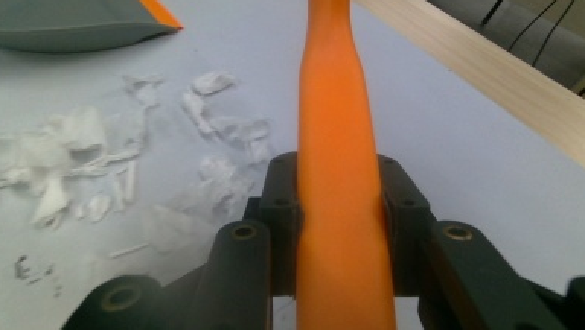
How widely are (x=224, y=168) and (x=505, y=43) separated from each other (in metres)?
1.636

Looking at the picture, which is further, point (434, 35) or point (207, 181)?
point (434, 35)

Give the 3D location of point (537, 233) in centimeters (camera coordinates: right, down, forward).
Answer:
(14.3, 4.0, 18.8)

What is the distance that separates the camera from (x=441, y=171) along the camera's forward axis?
209 millimetres

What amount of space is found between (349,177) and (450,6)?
6.043 ft

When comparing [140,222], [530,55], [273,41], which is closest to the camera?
[140,222]

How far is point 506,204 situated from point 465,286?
0.178 metres

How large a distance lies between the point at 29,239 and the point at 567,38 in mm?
1602

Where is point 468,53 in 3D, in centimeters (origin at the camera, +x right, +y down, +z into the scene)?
(16.8, -10.6, 30.7)

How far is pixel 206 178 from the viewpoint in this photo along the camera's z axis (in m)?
0.198

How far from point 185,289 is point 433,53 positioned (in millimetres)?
310

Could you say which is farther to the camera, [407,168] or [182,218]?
[407,168]

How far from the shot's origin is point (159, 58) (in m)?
0.254

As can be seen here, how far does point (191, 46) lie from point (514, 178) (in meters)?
0.253

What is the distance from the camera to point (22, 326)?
0.152m

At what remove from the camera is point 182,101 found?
9.09 inches

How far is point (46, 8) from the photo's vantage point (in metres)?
0.276

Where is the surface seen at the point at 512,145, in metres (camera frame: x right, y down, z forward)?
(0.154, -0.014, 0.225)

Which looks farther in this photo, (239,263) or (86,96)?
(86,96)

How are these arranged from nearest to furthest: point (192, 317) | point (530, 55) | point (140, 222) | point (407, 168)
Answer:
point (192, 317) → point (140, 222) → point (407, 168) → point (530, 55)

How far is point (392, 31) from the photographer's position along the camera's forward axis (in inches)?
11.38

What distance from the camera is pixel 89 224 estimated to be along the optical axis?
0.587 ft

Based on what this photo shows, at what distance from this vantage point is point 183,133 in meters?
0.216
